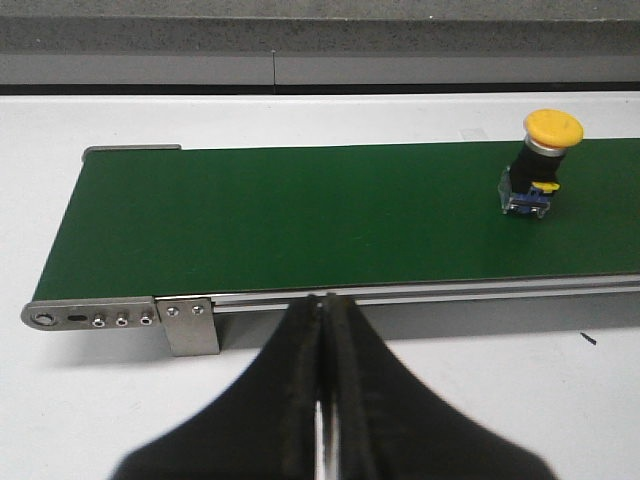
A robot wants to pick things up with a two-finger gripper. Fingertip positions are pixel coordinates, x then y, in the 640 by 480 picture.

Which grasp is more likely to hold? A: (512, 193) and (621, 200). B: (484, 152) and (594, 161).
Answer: B

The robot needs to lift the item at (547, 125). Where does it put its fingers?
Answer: [[500, 158], [580, 161]]

